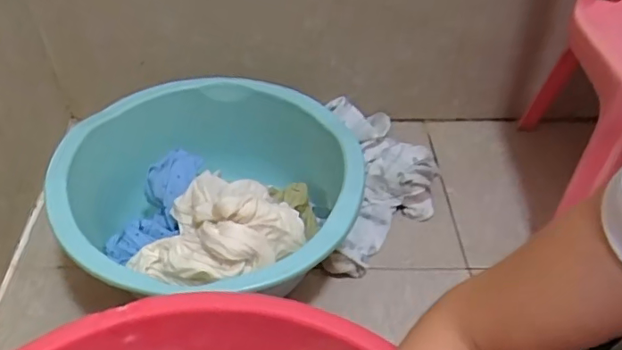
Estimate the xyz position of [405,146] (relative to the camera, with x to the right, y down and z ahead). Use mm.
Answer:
(145, -44, 839)

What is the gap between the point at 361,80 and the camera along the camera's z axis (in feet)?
3.04

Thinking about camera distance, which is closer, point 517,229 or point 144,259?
point 144,259

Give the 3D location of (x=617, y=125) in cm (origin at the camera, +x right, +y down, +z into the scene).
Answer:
(36.0, -5.9, 65.4)

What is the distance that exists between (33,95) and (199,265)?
41.8cm

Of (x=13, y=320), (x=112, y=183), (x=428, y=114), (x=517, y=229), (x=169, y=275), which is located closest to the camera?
(x=169, y=275)

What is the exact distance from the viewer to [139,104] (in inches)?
28.32

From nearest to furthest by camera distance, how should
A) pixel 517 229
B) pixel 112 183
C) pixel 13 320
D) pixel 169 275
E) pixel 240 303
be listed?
pixel 240 303
pixel 169 275
pixel 13 320
pixel 112 183
pixel 517 229

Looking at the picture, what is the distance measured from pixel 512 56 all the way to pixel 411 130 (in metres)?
0.23

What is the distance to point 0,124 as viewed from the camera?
2.277 feet

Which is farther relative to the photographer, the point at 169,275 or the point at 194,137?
the point at 194,137

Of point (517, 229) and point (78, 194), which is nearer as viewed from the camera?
point (78, 194)

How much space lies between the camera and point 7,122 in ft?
2.33

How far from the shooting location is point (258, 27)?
835 millimetres

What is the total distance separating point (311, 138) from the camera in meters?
0.76

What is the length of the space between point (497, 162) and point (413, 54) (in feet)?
0.74

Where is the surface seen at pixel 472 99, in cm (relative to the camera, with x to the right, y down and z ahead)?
(29.4, -13.9, 100.0)

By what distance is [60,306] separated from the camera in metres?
0.68

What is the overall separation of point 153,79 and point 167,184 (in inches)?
11.80

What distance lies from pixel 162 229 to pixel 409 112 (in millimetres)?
504

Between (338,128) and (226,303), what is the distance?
303 mm

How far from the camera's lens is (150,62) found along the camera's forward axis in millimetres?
878

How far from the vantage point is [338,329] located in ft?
1.51
